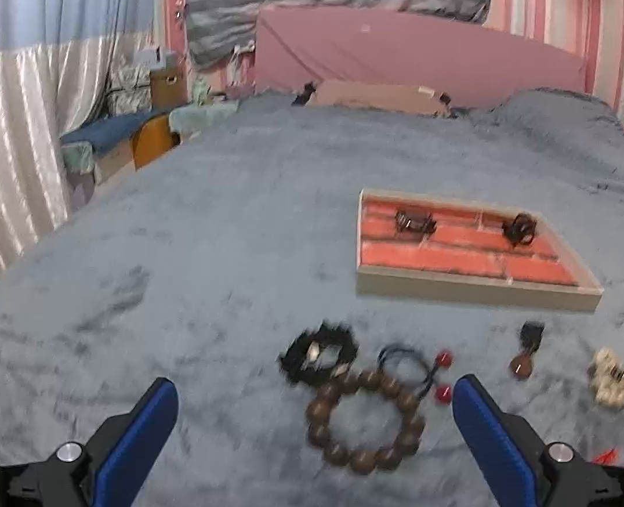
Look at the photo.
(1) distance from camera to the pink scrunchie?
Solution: Pink scrunchie not found.
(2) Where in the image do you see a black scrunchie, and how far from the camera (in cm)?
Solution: (x=317, y=354), 32.3 centimetres
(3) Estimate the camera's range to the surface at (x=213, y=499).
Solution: About 19.8 centimetres.
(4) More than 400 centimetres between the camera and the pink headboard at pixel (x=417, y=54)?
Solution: No.
